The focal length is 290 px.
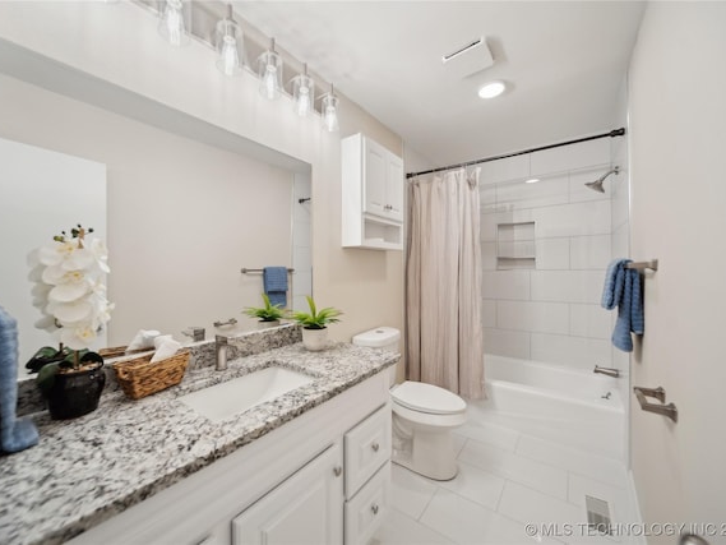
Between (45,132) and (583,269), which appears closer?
(45,132)

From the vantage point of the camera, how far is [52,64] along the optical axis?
2.49ft

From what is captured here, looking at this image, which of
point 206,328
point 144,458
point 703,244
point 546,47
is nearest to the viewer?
point 144,458

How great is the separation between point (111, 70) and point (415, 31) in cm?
124

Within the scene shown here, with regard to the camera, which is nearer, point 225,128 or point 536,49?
point 225,128

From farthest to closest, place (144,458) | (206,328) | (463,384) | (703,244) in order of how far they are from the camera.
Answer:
(463,384), (206,328), (703,244), (144,458)

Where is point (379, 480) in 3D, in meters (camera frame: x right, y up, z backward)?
(0.06, -0.88, -1.21)

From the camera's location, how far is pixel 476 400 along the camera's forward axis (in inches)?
91.2

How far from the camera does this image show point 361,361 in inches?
48.6

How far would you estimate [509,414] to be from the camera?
220 centimetres

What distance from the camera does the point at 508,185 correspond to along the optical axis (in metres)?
2.82

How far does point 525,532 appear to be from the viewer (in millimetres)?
1369

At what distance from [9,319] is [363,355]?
1101 mm

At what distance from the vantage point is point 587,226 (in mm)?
2506

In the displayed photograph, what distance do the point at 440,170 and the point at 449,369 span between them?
1668 millimetres

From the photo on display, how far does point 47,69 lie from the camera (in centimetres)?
76

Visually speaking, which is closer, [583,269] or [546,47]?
[546,47]

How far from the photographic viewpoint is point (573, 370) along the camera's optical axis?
2.50m

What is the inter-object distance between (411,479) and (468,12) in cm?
238

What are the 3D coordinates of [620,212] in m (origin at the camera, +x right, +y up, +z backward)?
(1.66, 0.39, -1.93)

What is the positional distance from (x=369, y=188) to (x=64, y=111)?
134 cm

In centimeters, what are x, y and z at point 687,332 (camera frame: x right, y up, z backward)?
(87, -16, -82)

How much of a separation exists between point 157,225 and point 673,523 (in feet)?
6.40
